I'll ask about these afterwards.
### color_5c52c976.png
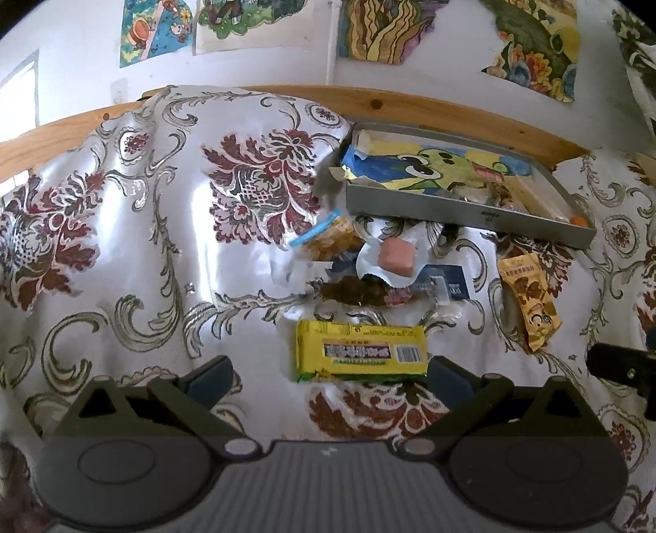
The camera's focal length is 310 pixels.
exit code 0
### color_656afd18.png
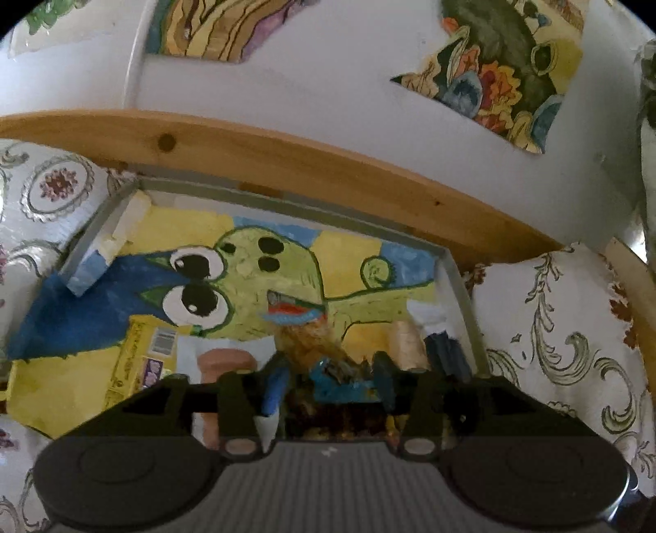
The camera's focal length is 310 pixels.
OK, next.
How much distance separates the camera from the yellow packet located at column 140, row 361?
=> Depth: 17.0 cm.
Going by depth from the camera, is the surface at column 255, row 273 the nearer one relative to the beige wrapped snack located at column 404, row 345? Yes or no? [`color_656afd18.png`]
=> no
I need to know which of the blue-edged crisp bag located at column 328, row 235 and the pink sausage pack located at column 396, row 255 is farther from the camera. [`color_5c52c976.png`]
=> The blue-edged crisp bag is the more distant one.
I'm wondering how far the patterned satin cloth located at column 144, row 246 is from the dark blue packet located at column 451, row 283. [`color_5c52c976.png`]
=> 29.3 cm
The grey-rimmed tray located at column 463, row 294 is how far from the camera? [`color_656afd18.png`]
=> Around 28.9 cm.
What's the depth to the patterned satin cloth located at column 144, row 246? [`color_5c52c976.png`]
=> Approximately 24.9 cm.
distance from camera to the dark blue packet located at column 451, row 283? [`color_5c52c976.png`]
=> Its depth is about 26.8 cm.
